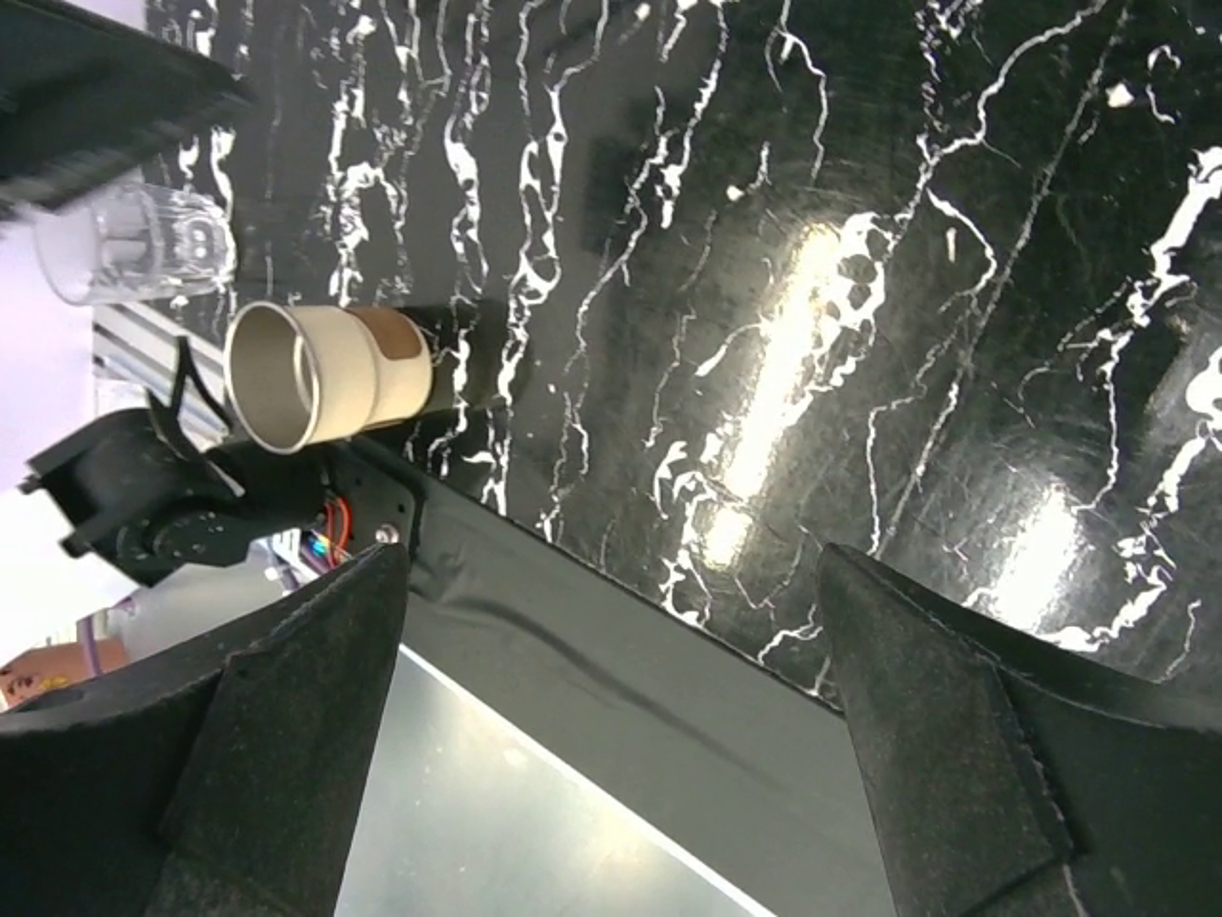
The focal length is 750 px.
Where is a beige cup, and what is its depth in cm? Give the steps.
Location: (316, 373)
Edges: (226, 378), (432, 378)
Size in pixels = 432 - 226 = 206 px
Real size ≈ 10.8 cm
Depth = focal length * real size / size in pixels = 750 * 10.8 / 206 = 39.3 cm
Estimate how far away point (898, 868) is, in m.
0.110
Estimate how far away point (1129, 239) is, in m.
0.246
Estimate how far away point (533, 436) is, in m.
0.399
